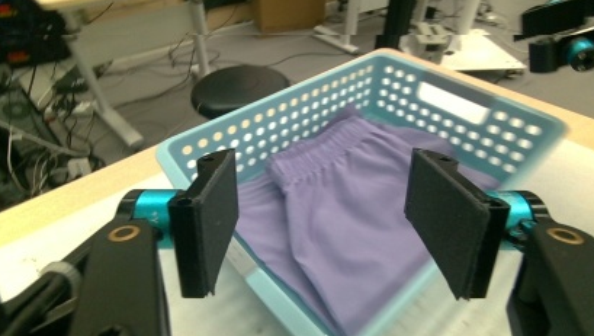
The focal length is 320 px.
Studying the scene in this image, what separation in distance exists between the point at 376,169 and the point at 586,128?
33.4 centimetres

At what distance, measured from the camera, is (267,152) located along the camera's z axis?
33.7cm

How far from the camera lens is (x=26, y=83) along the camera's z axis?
5.894ft

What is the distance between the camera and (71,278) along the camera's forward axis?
0.206ft

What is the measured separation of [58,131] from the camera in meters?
1.52

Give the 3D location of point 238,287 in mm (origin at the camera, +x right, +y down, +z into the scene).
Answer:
(-47, 95, 251)

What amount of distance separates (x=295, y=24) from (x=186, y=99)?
128.9cm

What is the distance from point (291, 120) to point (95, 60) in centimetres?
153.4

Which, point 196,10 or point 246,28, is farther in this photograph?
point 246,28

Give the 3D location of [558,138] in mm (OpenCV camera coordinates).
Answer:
(226, -25, 272)

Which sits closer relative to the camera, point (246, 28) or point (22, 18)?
point (22, 18)

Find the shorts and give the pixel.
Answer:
[350, 227]

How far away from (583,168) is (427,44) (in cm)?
187.8

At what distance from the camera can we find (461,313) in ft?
0.78

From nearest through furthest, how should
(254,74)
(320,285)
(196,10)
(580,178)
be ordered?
(320,285)
(580,178)
(254,74)
(196,10)

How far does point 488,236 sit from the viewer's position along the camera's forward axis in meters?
0.07

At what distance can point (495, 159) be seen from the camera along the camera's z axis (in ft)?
1.07

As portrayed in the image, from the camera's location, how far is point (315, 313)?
9.25 inches
